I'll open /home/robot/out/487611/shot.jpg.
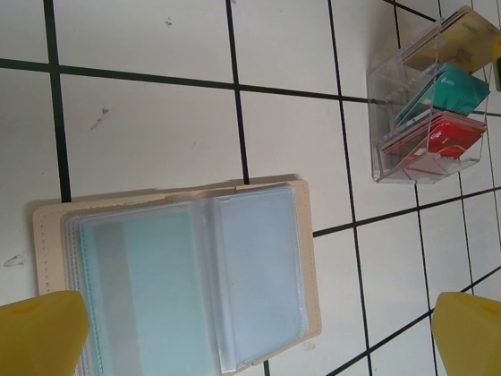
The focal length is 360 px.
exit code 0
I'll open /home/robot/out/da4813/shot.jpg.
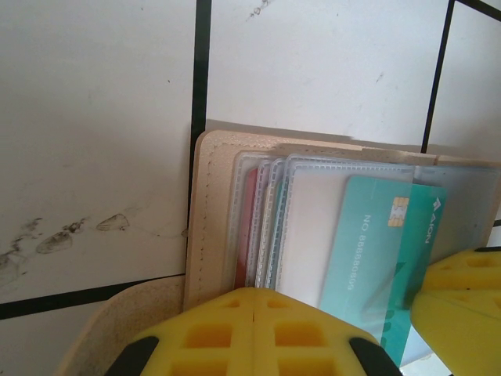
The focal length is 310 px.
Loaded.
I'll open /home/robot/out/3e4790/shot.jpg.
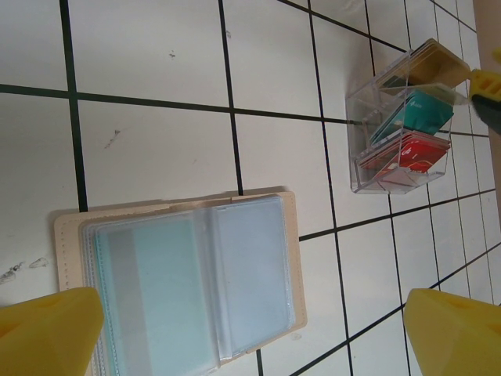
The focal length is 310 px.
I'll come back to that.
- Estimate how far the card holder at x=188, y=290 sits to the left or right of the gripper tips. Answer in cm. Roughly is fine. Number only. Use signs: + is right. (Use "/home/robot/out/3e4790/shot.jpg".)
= -4
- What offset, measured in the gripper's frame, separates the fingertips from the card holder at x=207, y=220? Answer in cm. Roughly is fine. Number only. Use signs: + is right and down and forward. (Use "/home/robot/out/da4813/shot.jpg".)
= [-1, -3, +0]
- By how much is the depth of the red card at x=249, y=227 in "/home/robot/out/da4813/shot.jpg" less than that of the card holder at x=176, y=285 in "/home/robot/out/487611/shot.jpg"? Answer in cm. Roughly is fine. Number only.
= 9
